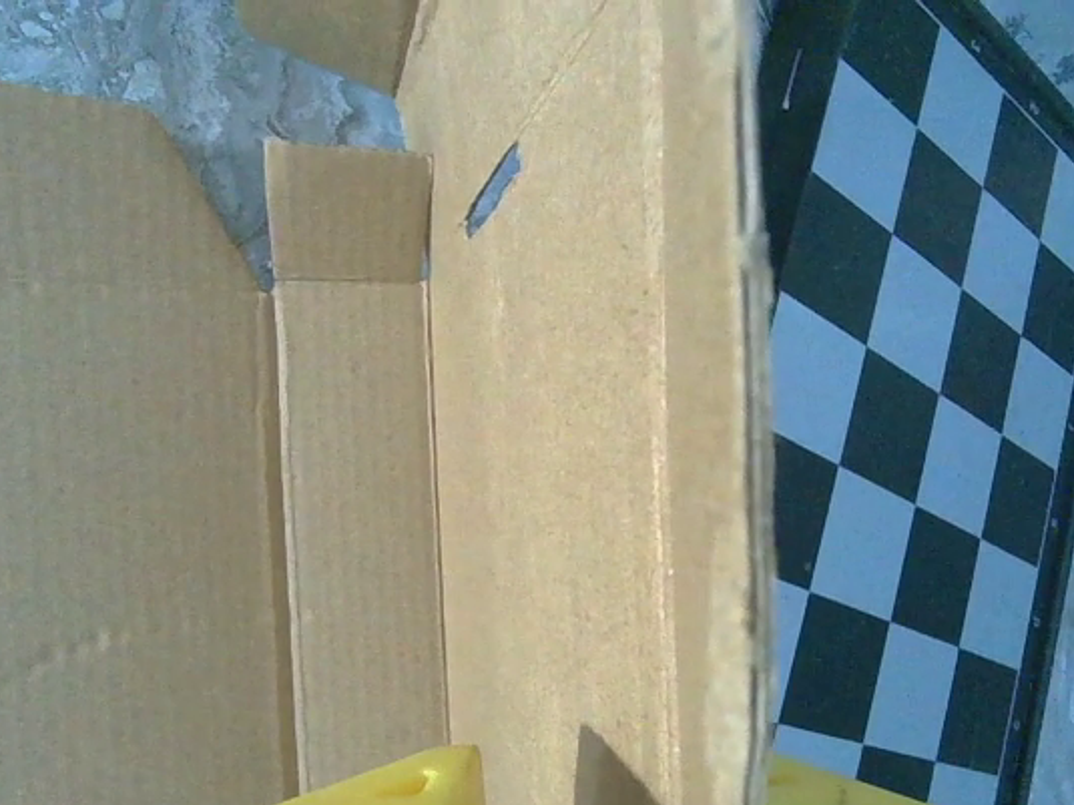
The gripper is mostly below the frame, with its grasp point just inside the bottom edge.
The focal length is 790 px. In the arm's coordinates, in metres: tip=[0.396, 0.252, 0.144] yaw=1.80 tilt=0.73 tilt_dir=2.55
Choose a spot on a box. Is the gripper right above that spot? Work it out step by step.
Box: pixel (338, 522)
Where the gripper would land: (583, 779)
Gap right in the picture ≈ 0.002 m
Gap up in the picture ≈ 0.030 m
Picture right, in the arm's axes = (cos(yaw), sin(yaw)) = (cos(1.80), sin(1.80)) = (-0.227, 0.974)
Picture up, in the arm's axes = (-sin(yaw), cos(yaw)) = (-0.974, -0.227)
Move = gap right × picture right + gap up × picture up = 0.002 × (-0.227, 0.974) + 0.030 × (-0.974, -0.227) = (-0.030, -0.005) m
Goal = tip + move = (0.396, 0.252) + (-0.030, -0.005) = (0.366, 0.247) m
Length of the move = √((-0.030)² + (-0.005)²) = 0.030 m
Lined up (within 0.02 m)? 0.030 ≥ 0.02, so no
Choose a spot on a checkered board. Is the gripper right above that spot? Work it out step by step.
Checkered board: pixel (948, 209)
Where the gripper would land: (583, 779)
Gap right in the picture ≈ 0.201 m
Gap up in the picture ≈ 0.132 m
Picture right, in the arm's axes = (cos(yaw), sin(yaw)) = (cos(1.80), sin(1.80)) = (-0.227, 0.974)
Picture up, in the arm's axes = (-sin(yaw), cos(yaw)) = (-0.974, -0.227)
Move = gap right × picture right + gap up × picture up = 0.201 × (-0.227, 0.974) + 0.132 × (-0.974, -0.227) = (-0.174, 0.166) m
Goal = tip + move = (0.396, 0.252) + (-0.174, 0.166) = (0.222, 0.418) m
Length of the move = √((-0.174)² + 0.166²) = 0.240 m
Lined up (within 0.02 m)? 0.240 ≥ 0.02, so no
